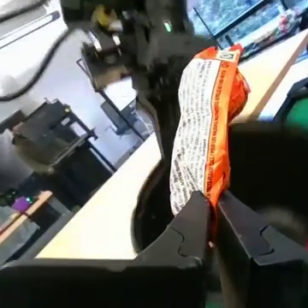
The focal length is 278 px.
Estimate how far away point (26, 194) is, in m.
3.208
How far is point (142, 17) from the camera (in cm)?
27.3
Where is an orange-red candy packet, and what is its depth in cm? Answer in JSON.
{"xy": [203, 111], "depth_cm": 10.7}
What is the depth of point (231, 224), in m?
0.076
